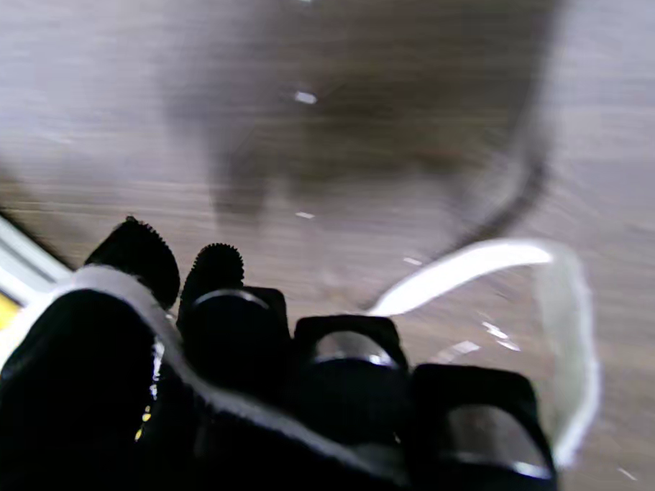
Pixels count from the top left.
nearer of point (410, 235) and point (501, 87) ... Point (501, 87)
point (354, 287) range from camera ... 18.3 cm
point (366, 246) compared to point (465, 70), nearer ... Point (465, 70)
